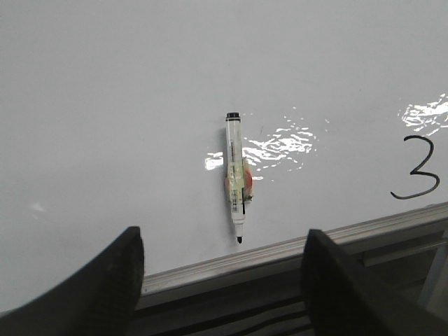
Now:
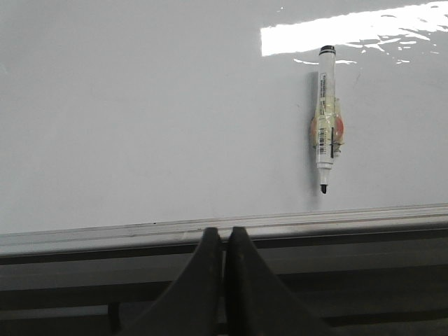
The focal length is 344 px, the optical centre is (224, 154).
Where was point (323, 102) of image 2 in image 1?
[232, 167]
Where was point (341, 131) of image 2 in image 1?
[250, 185]
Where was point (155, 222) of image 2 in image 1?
hidden
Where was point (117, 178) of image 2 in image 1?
[54, 255]
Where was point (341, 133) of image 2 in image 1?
[250, 187]
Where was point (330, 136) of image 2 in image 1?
[241, 196]
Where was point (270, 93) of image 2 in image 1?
[187, 153]
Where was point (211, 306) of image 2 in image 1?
on the gripper
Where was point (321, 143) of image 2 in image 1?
[234, 203]
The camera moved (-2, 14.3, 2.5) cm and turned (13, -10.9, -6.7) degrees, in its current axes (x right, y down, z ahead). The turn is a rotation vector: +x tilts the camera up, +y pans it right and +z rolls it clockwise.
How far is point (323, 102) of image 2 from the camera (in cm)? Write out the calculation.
Match in image 1: (232, 167)
Lens distortion: small
Corrected for the turn = (232, 167) rotated by (-13, 10.9, 6.7) degrees = (294, 253)
Parallax in y = 253 - 102 = 151 px
Pixels from centre = 253 - 154 = 99 px
Depth = (focal length · move down - pixels from centre · move ahead) / parallax = (344 · 14.3 - 99 · 2.5) / 151 = (4919.2 - 247.5) / 151 = 4671.7 / 151 = 30.9 cm
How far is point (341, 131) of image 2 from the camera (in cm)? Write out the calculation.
Match in image 1: (250, 185)
Lens distortion: small
Corrected for the turn = (250, 185) rotated by (-13, 10.9, 6.7) degrees = (312, 276)
Parallax in y = 276 - 131 = 145 px
Pixels from centre = 276 - 154 = 122 px
Depth = (focal length · move down - pixels from centre · move ahead) / parallax = (344 · 14.3 - 122 · 2.5) / 145 = (4919.2 - 305) / 145 = 4614.2 / 145 = 31.8 cm
